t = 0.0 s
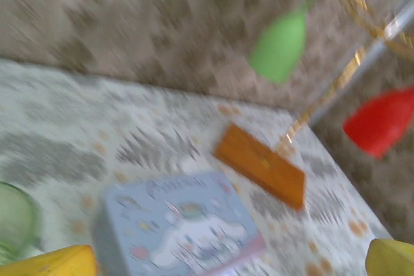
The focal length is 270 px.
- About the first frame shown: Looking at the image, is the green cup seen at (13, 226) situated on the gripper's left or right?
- Left.
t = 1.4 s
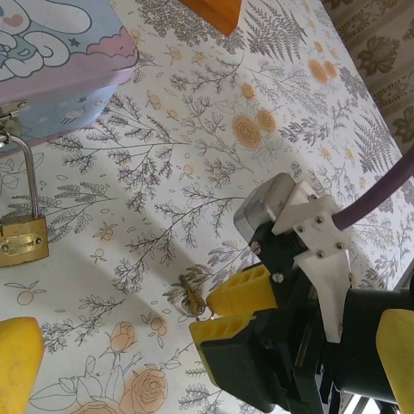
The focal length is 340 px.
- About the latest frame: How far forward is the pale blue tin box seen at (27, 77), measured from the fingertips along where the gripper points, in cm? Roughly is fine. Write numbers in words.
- Ten centimetres.
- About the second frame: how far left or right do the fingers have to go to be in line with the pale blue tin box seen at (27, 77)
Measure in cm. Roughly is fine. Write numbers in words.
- Nine centimetres to the left.
